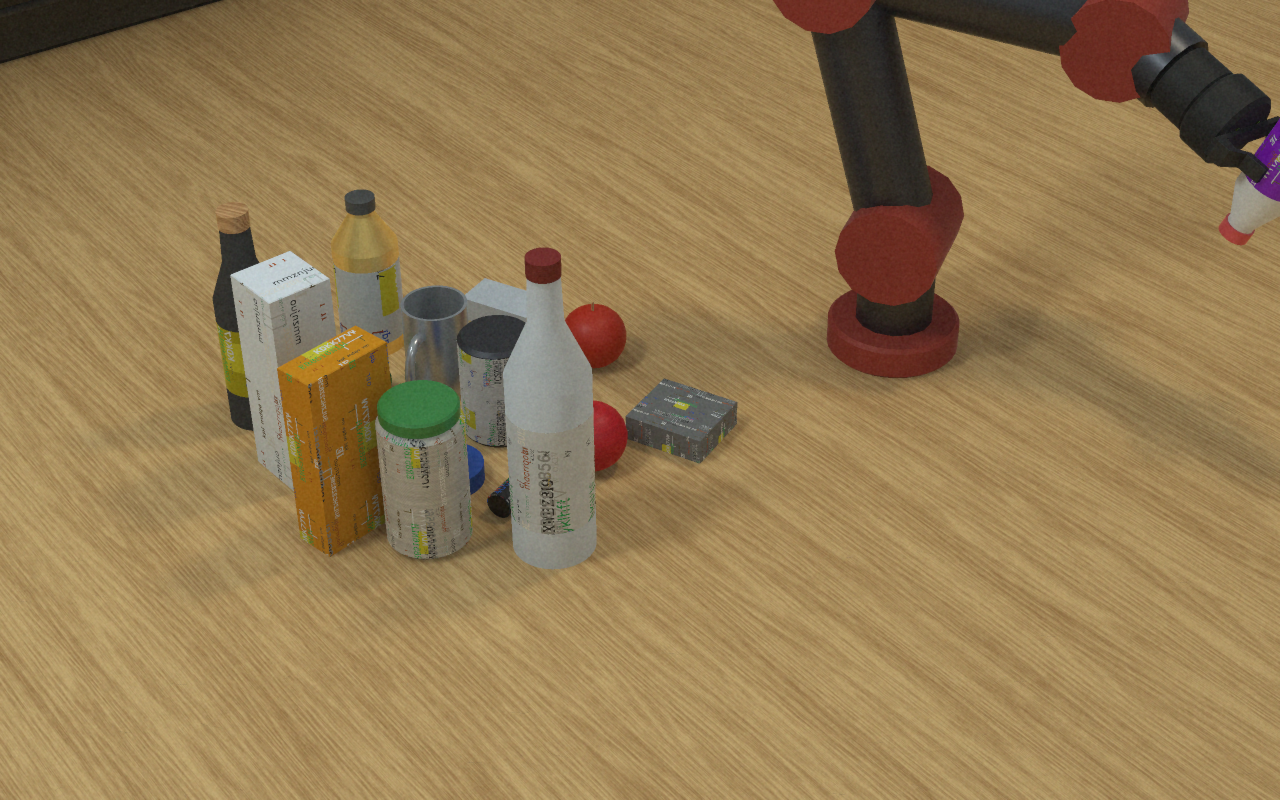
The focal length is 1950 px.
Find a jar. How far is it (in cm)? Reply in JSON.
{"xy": [424, 469], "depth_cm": 168.6}
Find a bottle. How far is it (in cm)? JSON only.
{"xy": [549, 428], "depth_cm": 165.0}
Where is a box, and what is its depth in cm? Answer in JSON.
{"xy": [336, 437], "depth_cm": 169.9}
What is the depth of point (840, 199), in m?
2.28
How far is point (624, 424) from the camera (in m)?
1.84
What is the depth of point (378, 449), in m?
1.71
